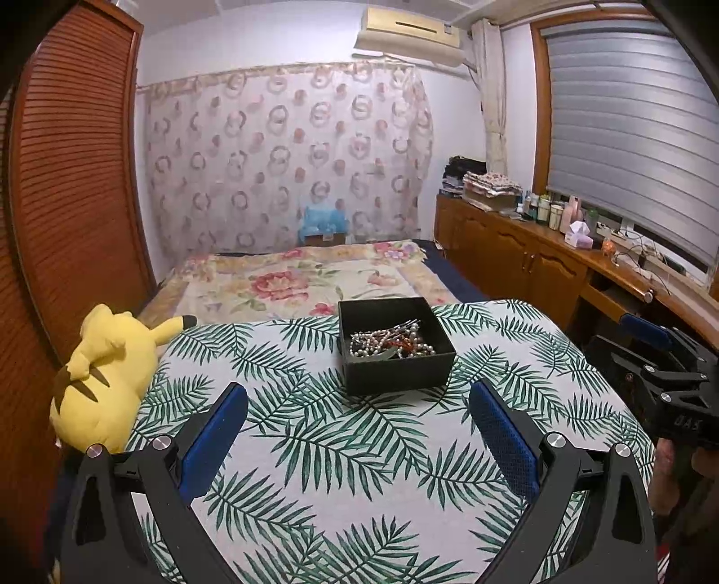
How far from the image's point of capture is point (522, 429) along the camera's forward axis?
72mm

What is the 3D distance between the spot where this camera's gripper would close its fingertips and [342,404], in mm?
196

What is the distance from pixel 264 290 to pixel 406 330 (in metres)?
0.895

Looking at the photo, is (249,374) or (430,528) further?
(249,374)

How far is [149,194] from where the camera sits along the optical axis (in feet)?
5.289

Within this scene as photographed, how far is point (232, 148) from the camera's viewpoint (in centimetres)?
165.7

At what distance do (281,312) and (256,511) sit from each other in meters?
0.835

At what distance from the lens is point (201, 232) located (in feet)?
6.227

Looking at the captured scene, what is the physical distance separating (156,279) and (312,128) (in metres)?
1.834

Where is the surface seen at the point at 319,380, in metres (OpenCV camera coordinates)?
(-0.051, 0.094, 0.339)

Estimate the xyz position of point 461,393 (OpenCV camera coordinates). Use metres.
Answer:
(0.128, 0.110, 0.320)

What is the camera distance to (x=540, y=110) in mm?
1262

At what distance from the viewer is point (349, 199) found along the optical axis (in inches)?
82.14

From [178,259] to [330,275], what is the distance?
156.5cm

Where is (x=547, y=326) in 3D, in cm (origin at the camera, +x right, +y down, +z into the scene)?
(35.7, 3.9, 43.7)

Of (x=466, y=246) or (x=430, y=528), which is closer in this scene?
(x=430, y=528)

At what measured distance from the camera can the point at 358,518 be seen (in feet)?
0.631

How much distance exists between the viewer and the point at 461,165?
187.8cm

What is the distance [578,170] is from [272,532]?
6.955 ft

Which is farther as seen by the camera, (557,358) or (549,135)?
(549,135)

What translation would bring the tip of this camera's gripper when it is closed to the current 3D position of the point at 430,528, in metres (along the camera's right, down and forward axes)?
(0.063, 0.162, 0.050)

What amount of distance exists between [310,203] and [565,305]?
1879mm

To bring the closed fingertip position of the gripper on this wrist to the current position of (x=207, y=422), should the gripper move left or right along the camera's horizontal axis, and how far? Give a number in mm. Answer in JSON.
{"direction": "left", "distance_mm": 51}

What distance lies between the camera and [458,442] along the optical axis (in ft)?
0.852

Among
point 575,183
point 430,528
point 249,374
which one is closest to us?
point 430,528

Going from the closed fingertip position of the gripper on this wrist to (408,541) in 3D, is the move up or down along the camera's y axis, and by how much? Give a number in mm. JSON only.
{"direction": "down", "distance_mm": 168}

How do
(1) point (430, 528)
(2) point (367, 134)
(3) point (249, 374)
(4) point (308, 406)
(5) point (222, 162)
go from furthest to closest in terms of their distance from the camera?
1. (2) point (367, 134)
2. (5) point (222, 162)
3. (3) point (249, 374)
4. (4) point (308, 406)
5. (1) point (430, 528)
